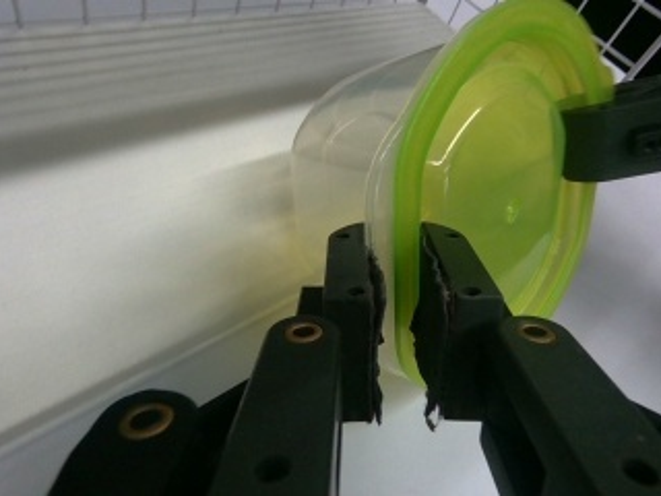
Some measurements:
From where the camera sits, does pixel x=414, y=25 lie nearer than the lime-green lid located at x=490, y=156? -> No
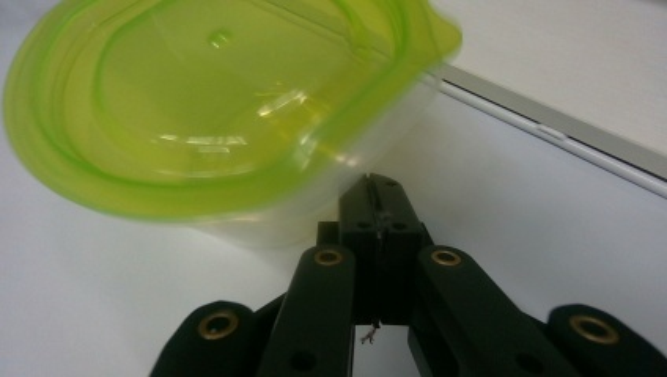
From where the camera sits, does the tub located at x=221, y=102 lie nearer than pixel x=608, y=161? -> No
